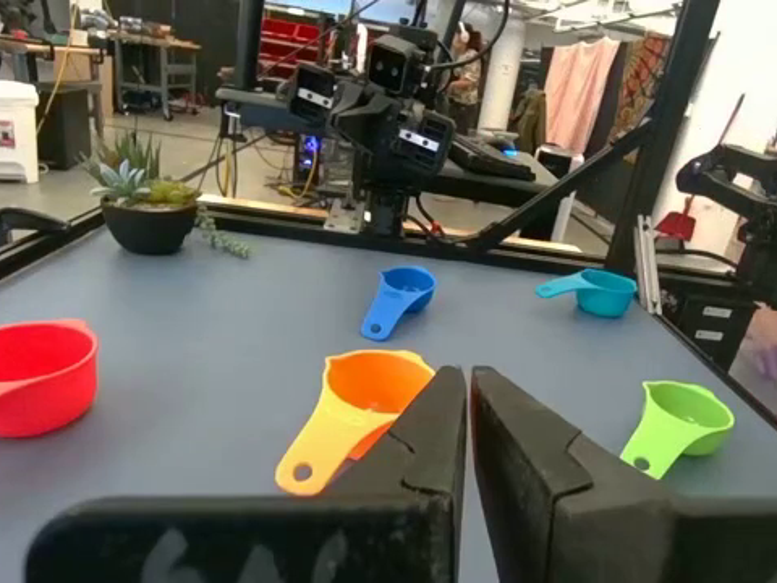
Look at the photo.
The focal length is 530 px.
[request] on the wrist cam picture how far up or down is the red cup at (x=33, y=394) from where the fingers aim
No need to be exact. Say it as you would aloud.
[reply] Down by one hundred one millimetres
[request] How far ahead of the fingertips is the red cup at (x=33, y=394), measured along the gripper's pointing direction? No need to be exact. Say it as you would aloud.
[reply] One hundred sixty-seven millimetres
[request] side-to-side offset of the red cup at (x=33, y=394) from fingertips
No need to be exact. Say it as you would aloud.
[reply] Left by two hundred thirty-six millimetres
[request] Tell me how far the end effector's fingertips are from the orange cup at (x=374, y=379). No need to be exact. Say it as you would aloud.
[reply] Two hundred seventy-seven millimetres
